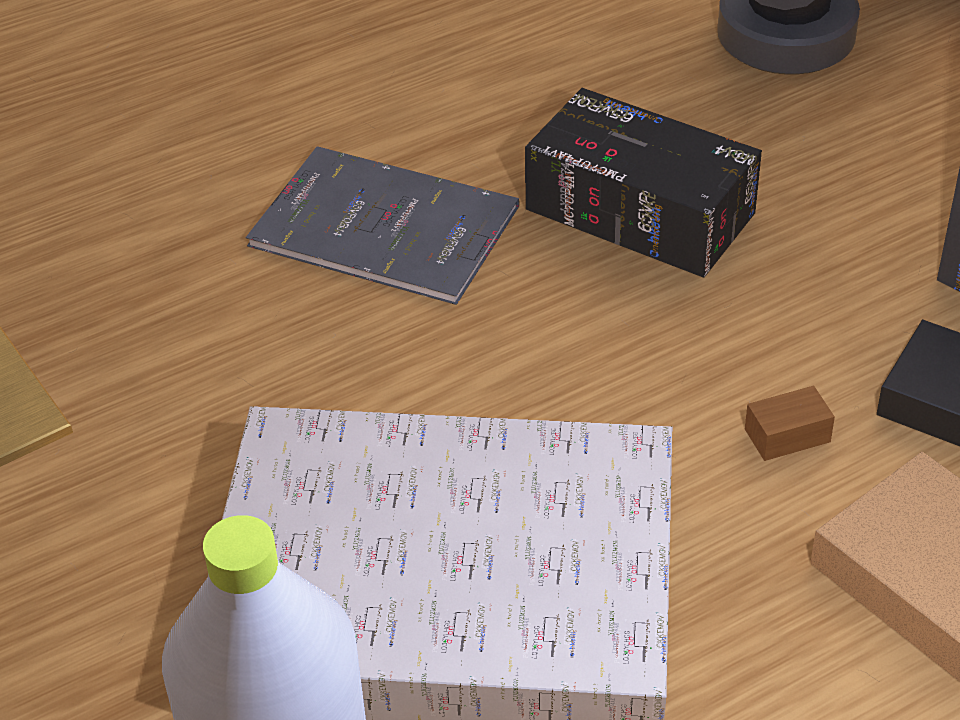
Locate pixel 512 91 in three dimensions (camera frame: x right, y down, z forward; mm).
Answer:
(27, -221, 1505)

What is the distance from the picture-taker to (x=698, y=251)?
52.13 inches

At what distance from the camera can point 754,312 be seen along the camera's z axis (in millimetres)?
1312

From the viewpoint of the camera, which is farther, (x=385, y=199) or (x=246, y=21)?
(x=246, y=21)

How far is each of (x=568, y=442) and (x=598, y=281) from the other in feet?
0.712

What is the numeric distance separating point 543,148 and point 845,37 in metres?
0.313

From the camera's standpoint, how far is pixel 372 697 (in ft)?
3.427

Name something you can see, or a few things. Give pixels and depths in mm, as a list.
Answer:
- box (642, 181): 1322 mm
- book (384, 224): 1377 mm

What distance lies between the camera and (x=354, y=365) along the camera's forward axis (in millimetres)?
1285

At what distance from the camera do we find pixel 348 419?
3.851ft

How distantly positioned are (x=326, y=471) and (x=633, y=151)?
367mm

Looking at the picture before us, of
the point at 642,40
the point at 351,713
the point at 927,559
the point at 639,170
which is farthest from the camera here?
the point at 642,40

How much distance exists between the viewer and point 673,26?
156.4 centimetres

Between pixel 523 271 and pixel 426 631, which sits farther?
pixel 523 271

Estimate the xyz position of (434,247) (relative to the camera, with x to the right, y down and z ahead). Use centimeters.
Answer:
(-3.4, -8.3, 135.7)

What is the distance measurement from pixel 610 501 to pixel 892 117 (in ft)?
1.682

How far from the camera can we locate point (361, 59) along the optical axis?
1.542 m

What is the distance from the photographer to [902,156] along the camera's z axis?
143.2 centimetres
